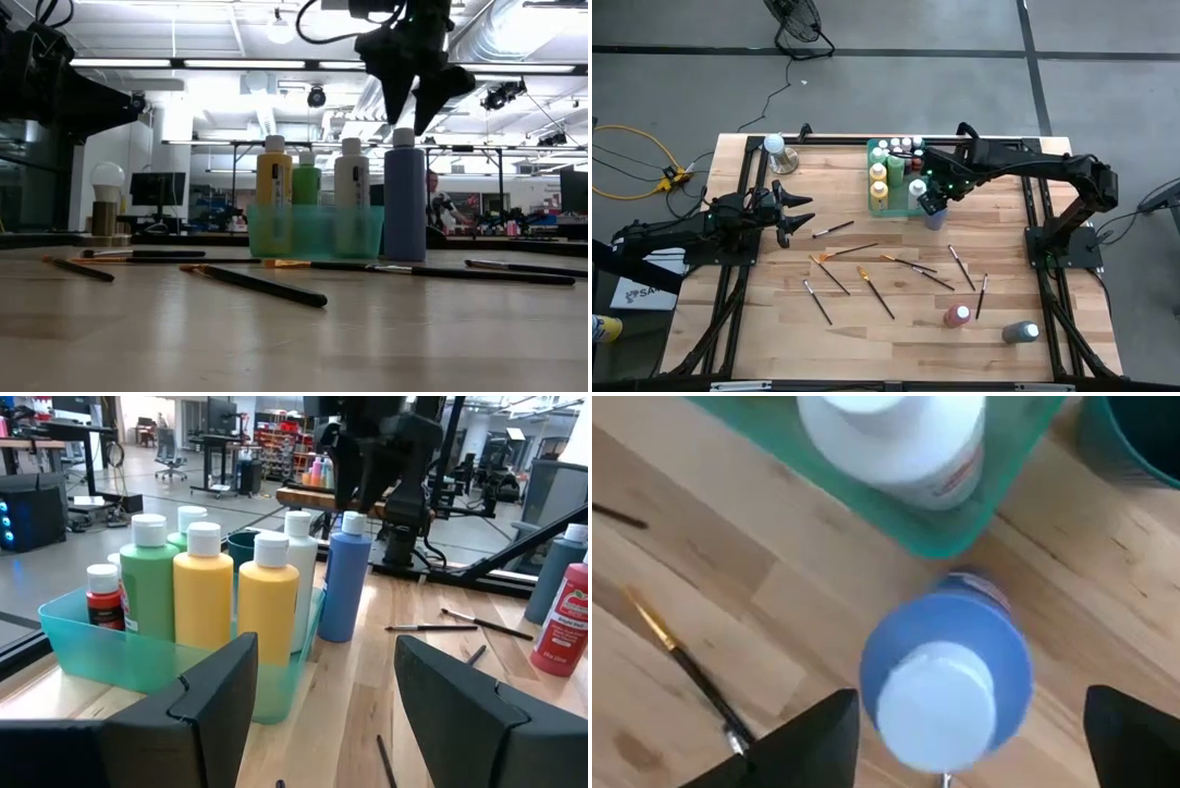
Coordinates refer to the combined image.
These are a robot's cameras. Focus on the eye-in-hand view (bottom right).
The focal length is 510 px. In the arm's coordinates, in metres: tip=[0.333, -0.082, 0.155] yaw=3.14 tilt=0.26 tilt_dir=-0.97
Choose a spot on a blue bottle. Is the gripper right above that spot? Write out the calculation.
Blue bottle: at (947, 675)
Where the gripper would land: (983, 697)
Gap right in the picture: about -0.008 m
Gap up in the picture: about 0.005 m
Picture right, in the arm's axes = (cos(yaw), sin(yaw)) = (cos(3.14), sin(3.14)) = (-1.000, 0.002)
Picture up, in the arm's axes = (-sin(yaw), cos(yaw)) = (-0.002, -1.000)
Move = gap right * picture right + gap up * picture up = -0.008 * (-1.000, 0.002) + 0.005 * (-0.002, -1.000) = (0.008, -0.005) m
Goal = tip + move = (0.333, -0.082) + (0.008, -0.005) = (0.341, -0.087) m
Length of the move = sqrt(0.008^2 + (-0.005)^2) = 0.009 m
Lined up (within 0.02 m)? 0.009 < 0.02, so yes
